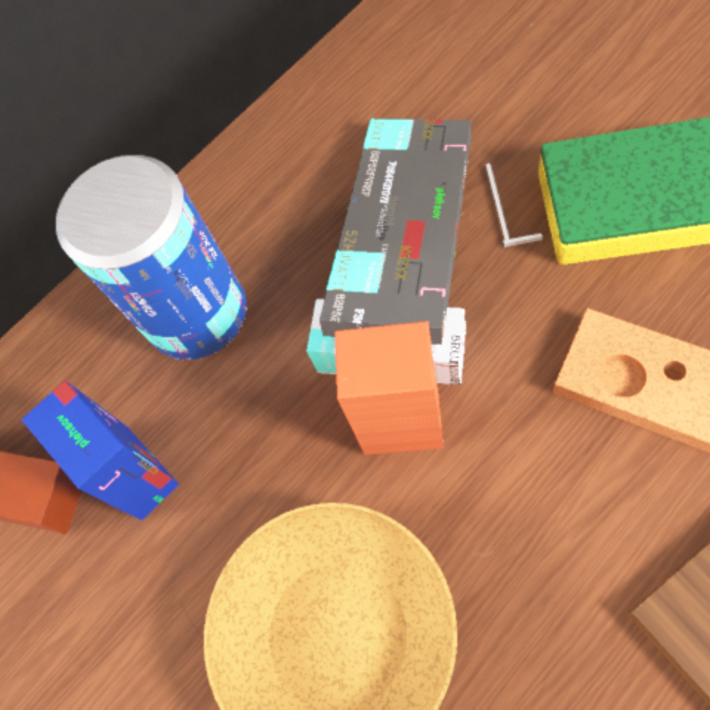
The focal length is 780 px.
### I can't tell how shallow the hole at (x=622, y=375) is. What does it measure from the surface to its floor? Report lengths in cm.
0.7

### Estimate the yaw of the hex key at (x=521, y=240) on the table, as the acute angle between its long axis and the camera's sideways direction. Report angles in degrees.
82

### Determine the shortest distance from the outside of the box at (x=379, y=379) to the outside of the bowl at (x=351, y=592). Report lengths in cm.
3.5

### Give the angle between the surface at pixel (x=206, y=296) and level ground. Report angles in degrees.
90

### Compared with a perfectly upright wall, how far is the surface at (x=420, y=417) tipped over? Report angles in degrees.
0

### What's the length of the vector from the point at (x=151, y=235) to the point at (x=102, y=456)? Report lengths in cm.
10.9

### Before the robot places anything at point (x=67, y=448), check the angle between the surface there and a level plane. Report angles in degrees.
0

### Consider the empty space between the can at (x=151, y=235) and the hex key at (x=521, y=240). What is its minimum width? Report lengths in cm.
16.3

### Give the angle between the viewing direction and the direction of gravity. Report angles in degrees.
25

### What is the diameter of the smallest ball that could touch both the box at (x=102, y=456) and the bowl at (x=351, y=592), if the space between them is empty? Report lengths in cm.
6.3

